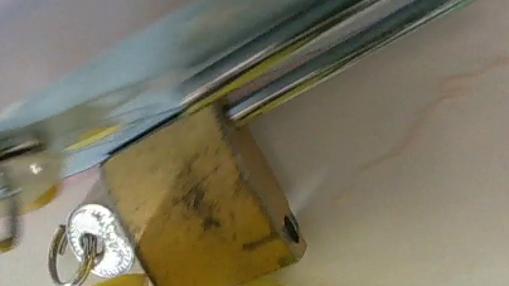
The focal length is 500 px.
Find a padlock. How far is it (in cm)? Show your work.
Pixel: (195, 198)
Edge pixels: (154, 132), (239, 284)
Apparent size = sqrt((239 - 154)^2 + (284 - 132)^2) = 174 px
Physical size: about 2.7 cm
Distance from the camera = focal length * physical size / apparent size = 500 * 2.7 / 174 = 7.8 cm
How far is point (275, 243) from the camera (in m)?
0.07
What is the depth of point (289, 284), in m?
0.09
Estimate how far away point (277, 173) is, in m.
0.09
